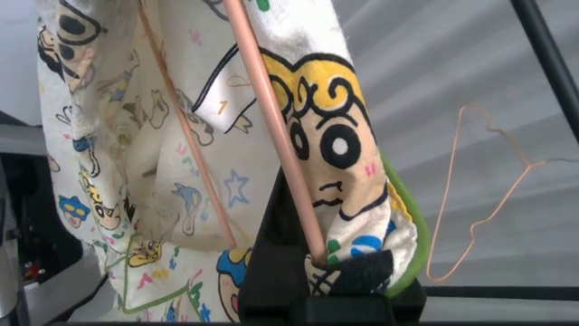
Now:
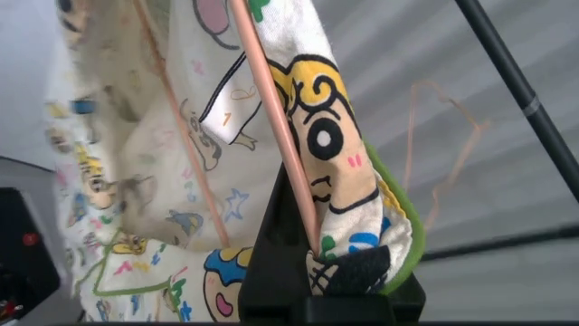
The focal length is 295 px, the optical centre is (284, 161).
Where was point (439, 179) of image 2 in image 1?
[475, 210]
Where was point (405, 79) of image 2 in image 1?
[452, 101]
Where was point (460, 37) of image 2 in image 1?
[521, 64]
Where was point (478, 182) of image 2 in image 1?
[519, 220]
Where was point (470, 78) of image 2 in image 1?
[526, 108]
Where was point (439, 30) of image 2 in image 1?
[497, 54]
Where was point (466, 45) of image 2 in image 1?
[525, 73]
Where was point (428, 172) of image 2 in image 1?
[464, 201]
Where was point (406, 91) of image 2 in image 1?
[452, 114]
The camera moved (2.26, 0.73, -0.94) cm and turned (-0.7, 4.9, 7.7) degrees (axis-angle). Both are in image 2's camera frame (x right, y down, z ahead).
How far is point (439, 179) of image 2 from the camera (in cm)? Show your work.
Same point in image 1: (475, 210)
Lens distortion: small
Corrected for the turn = (475, 210) rotated by (0.7, -4.9, -7.7) degrees = (445, 181)
Disparity in x = 445 − 439 = 6 px, too small to triangulate
Estimated depth ≈ 108.6 cm
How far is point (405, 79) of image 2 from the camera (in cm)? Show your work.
Same point in image 1: (452, 101)
Lens distortion: small
Corrected for the turn = (452, 101) rotated by (0.7, -4.9, -7.7) degrees = (411, 80)
Disparity in x = 411 − 405 = 6 px, too small to triangulate
Estimated depth ≈ 107.6 cm
